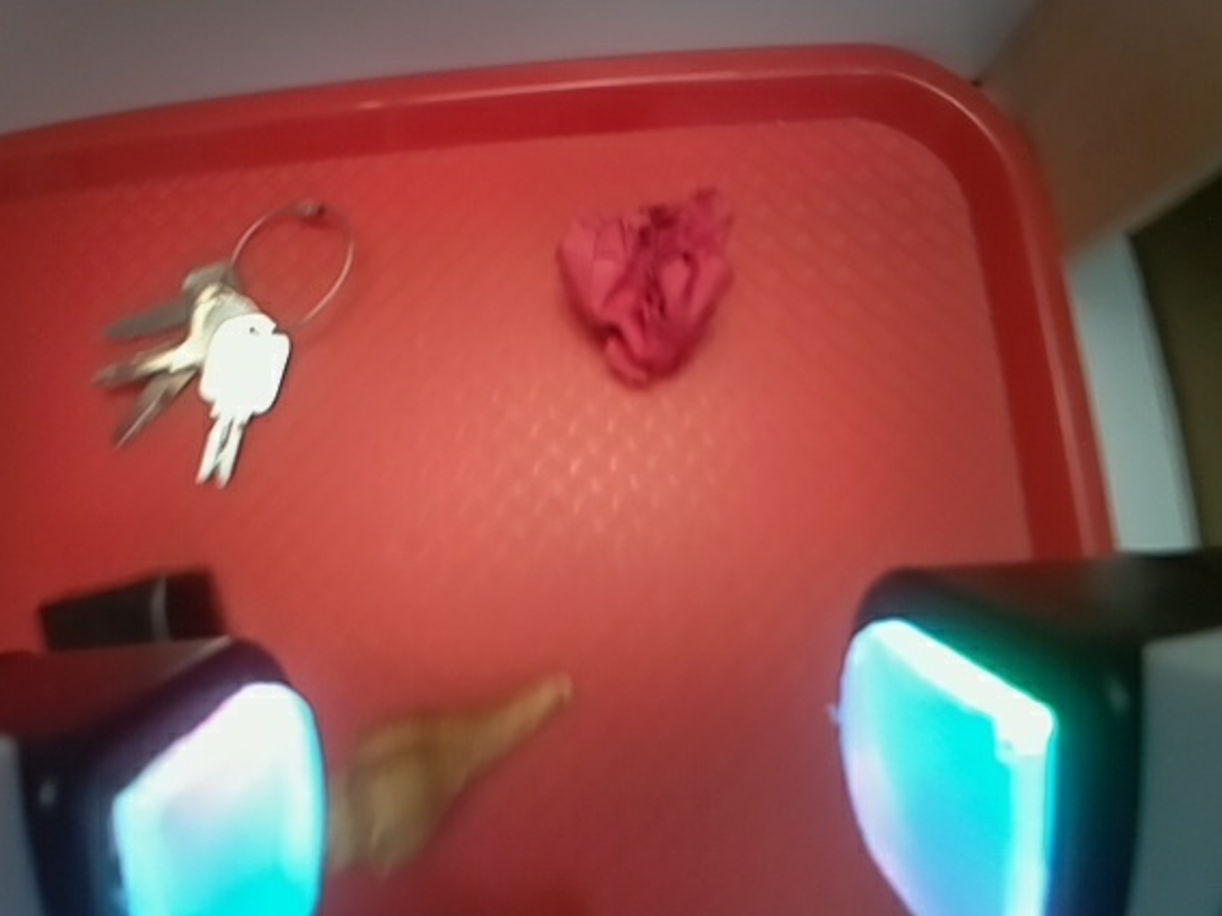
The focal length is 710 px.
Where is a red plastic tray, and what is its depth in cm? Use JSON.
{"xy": [1014, 227], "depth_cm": 21.2}
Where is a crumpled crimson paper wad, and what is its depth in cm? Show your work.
Location: (651, 283)
Endpoints: (574, 312), (731, 271)
Size in the image = √((731 - 574)² + (312 - 271)²) = 162 px
Actual size ≈ 4.4 cm
Depth = focal length · actual size / size in the image = 710 · 4.4 / 162 = 19.3 cm
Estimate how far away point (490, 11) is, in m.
0.204
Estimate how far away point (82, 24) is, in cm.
19.4
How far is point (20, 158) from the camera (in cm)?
22.9
